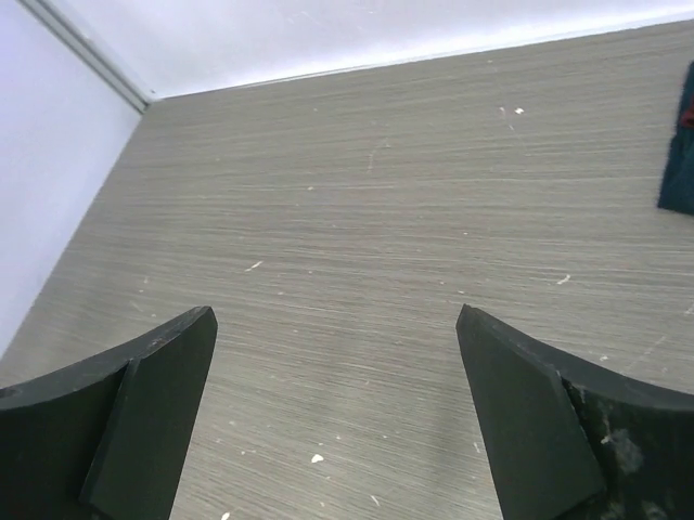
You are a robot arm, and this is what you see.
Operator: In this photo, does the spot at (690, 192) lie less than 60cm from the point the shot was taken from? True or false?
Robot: True
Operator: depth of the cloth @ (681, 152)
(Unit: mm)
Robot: Around 361mm
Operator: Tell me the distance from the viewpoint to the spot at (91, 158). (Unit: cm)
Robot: Around 81.5cm
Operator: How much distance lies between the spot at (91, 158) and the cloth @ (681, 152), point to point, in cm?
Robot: Around 90.3cm
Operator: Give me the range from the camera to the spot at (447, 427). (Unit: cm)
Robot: Around 35.5cm
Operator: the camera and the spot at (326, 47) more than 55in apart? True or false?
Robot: False
